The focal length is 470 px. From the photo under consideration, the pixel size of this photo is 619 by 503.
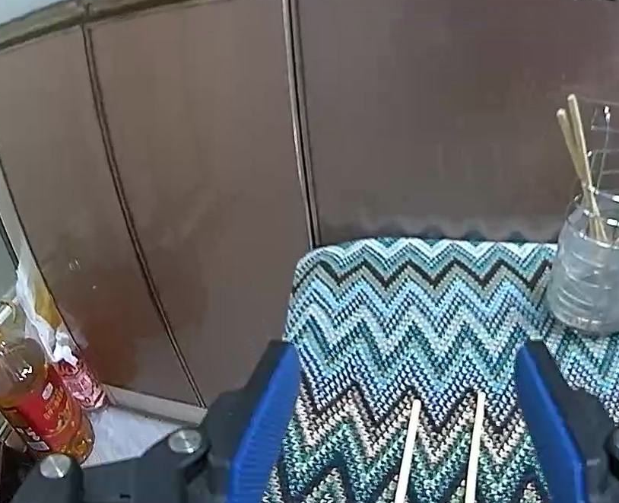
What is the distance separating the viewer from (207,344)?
689mm

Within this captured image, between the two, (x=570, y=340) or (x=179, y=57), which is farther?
(x=179, y=57)

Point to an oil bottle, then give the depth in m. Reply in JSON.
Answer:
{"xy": [34, 393], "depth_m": 0.694}

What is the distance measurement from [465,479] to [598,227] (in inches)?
7.64

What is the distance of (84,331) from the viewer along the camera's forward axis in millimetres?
787

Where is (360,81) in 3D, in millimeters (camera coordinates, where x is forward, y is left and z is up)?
(409, -44, 156)

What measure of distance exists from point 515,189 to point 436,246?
0.325 feet

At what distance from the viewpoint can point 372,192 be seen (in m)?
0.47

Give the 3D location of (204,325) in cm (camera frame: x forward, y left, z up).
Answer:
(66.4, 15.5, -10.6)

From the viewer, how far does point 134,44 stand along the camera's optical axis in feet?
1.47

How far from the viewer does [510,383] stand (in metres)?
0.30

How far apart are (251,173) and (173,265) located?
19.7 cm

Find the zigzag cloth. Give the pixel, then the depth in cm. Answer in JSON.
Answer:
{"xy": [415, 309], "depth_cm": 38.9}

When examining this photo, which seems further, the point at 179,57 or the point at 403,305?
the point at 179,57

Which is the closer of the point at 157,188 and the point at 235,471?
the point at 235,471

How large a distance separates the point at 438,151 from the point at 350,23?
0.481 feet

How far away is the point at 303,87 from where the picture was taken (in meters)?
0.43

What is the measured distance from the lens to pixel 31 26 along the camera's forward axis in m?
0.47

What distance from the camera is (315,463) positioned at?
275 millimetres
